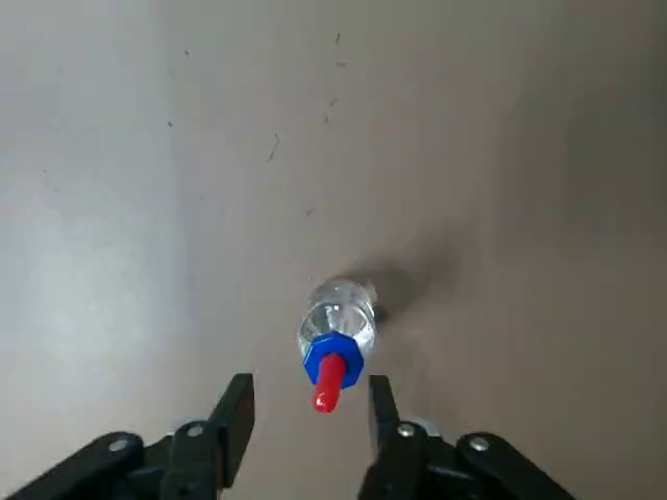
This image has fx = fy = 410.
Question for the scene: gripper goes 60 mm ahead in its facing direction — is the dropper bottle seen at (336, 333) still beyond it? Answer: yes
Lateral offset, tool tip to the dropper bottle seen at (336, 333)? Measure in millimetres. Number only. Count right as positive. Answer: +9
